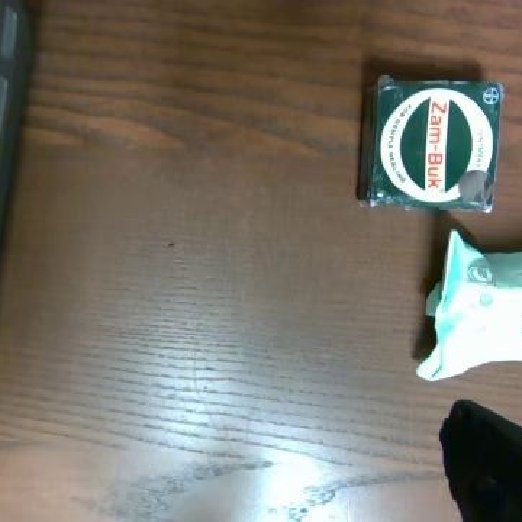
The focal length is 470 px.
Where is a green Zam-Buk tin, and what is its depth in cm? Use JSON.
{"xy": [431, 129], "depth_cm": 23.1}
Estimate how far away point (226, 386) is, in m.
0.278
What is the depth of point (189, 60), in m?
0.260
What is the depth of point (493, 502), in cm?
7.5
